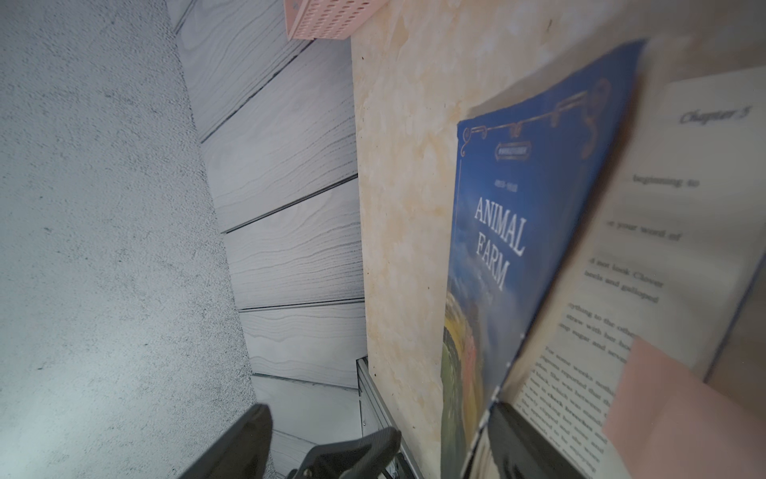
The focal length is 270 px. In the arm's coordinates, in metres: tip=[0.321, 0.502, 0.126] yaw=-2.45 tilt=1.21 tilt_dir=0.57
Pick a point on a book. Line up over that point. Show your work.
Book: at (533, 150)
Spot straight below the gripper: (592, 339)
Gap right in the image ≈ -0.049 m
Gap up in the image ≈ 0.079 m
Image right, in the arm's axes = (cos(yaw), sin(yaw)) = (cos(-2.45), sin(-2.45)) = (-0.770, -0.638)
Image up, in the arm's axes = (-sin(yaw), cos(yaw)) = (0.638, -0.770)
Move = gap right × image right + gap up × image up = -0.049 × (-0.770, -0.638) + 0.079 × (0.638, -0.770) = (0.088, -0.030) m
Goal = tip + move = (0.321, 0.502) + (0.088, -0.030) = (0.409, 0.472) m
Distance to move = √(0.088² + (-0.030)²) = 0.093 m
Lined up before moving (within 0.02 m)? 0.093 ≥ 0.02, so no
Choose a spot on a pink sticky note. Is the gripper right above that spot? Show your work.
Pink sticky note: at (679, 433)
Spot straight below the gripper: (592, 339)
Gap right in the image ≈ 0.034 m
Gap up in the image ≈ -0.017 m
Image right, in the arm's axes = (cos(yaw), sin(yaw)) = (cos(-2.45), sin(-2.45)) = (-0.770, -0.638)
Image up, in the arm's axes = (-sin(yaw), cos(yaw)) = (0.638, -0.770)
Move = gap right × image right + gap up × image up = 0.034 × (-0.770, -0.638) + (-0.017) × (0.638, -0.770) = (-0.037, -0.009) m
Goal = tip + move = (0.321, 0.502) + (-0.037, -0.009) = (0.284, 0.493) m
Distance to move = √((-0.037)² + (-0.009)²) = 0.038 m
Lined up (within 0.02 m)? 0.038 ≥ 0.02, so no
